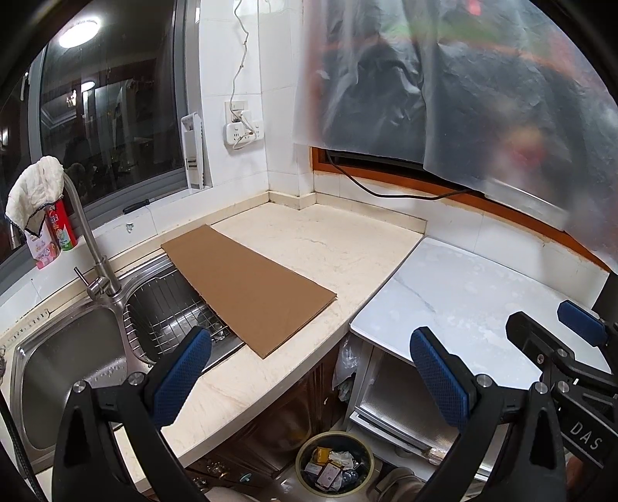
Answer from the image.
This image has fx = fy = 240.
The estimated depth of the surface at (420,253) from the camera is 52.2 cm.
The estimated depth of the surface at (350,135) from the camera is 53.9 cm.
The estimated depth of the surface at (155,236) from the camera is 58.5 cm.
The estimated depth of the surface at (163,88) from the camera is 51.4 cm.
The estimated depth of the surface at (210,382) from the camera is 26.8 cm.
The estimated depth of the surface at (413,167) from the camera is 53.1 cm.
